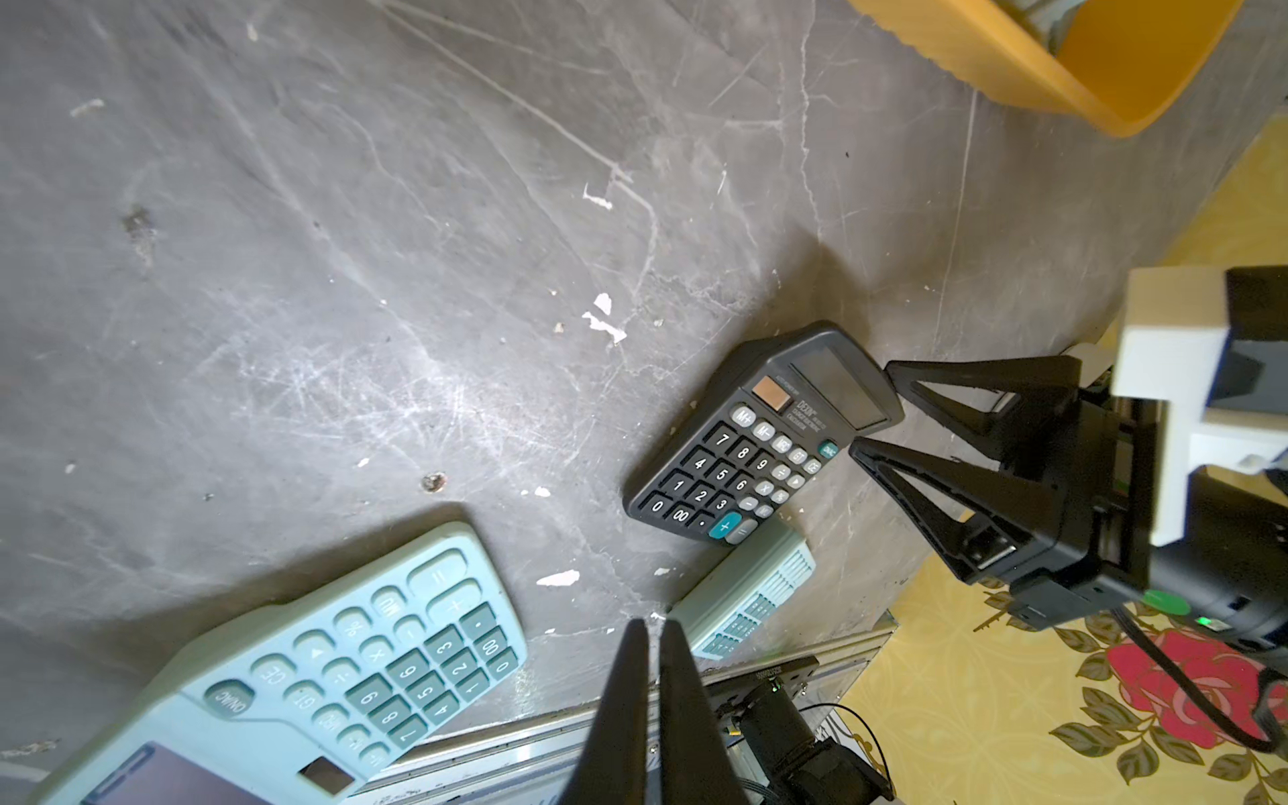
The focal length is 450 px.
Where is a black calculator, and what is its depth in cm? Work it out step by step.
Location: (798, 392)
Edge pixels: (640, 519), (863, 350)
Span in the image = √((863 - 640)² + (519 - 350)²) = 280 px
Actual span ≈ 14.8 cm
Distance from the camera = focal length · actual span / span in the image = 450 · 14.8 / 280 = 23.8 cm
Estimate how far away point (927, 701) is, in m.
0.645
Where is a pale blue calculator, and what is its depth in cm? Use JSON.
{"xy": [306, 691], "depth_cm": 18.4}
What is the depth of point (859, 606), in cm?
55.9
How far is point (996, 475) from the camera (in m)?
0.193
